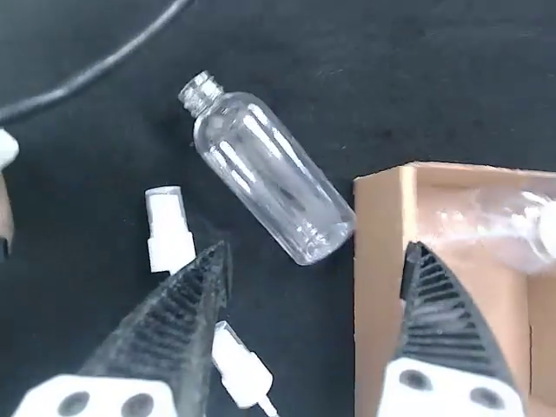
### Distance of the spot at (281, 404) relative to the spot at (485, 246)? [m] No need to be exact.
Straight line: 0.18 m.

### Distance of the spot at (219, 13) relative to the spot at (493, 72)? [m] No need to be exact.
Straight line: 0.22 m.

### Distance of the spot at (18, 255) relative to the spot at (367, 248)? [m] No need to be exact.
Straight line: 0.18 m.

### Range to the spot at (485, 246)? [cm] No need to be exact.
The depth is 28 cm.

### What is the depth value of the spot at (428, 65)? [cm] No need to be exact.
I'd say 29 cm.

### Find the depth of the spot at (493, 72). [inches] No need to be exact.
Depth: 12 in.

